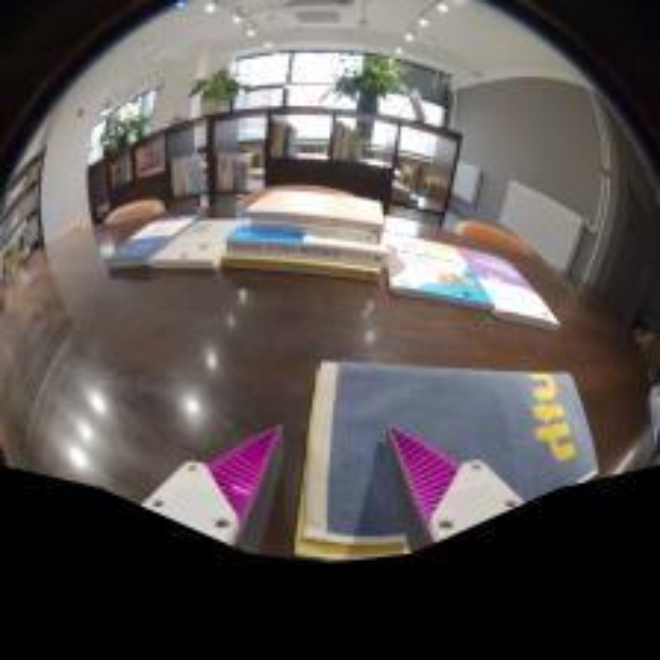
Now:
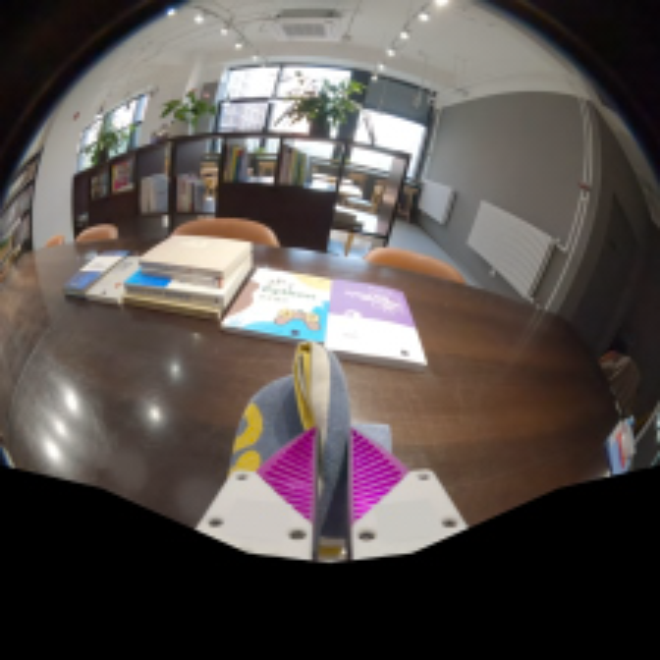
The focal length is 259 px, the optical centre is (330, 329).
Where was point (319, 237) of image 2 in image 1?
hidden
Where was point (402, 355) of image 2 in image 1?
[544, 316]
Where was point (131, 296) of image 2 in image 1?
[237, 255]
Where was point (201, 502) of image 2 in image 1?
hidden
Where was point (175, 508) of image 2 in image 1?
hidden
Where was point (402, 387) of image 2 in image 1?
[553, 344]
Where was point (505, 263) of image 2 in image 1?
[539, 242]
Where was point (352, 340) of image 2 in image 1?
[510, 302]
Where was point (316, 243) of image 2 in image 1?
hidden
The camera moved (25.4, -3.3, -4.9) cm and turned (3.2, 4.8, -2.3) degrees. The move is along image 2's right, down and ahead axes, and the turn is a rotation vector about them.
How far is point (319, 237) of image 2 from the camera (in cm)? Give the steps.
Same point in image 1: hidden, so can't triangulate
Depth ~ 151.5 cm
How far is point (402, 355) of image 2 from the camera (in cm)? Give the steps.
Same point in image 1: (544, 316)
Lens distortion: too large to triangulate
Depth ~ 44.8 cm
